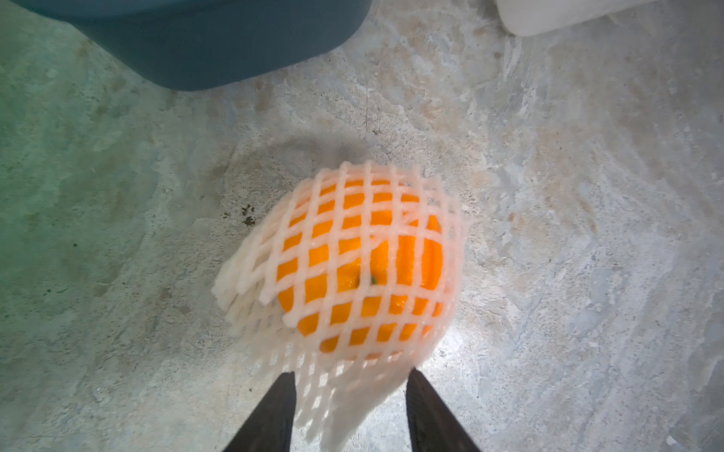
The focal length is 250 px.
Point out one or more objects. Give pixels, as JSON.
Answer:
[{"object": "net", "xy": [344, 399]}]

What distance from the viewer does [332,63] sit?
14.2cm

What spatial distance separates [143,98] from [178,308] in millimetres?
106

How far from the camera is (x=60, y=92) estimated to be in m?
0.130

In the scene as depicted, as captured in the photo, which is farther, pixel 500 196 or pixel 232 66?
pixel 500 196

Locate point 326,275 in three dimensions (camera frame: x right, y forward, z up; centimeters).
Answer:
(-0.9, 8.4, -1.3)

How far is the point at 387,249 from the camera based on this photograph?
0.280ft

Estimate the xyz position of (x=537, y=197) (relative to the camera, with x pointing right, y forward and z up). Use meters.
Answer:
(0.112, 0.154, 0.021)

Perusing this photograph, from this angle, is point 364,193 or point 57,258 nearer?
point 364,193

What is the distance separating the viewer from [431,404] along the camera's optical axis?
0.073 meters

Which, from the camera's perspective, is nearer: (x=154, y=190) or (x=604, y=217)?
(x=154, y=190)

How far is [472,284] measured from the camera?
0.496ft

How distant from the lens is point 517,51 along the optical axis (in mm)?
151

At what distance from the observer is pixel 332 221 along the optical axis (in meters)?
0.090

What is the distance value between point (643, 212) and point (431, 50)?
0.538 ft

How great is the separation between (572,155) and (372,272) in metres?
0.158

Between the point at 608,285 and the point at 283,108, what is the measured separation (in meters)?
0.221

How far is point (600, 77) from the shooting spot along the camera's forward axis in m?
0.156
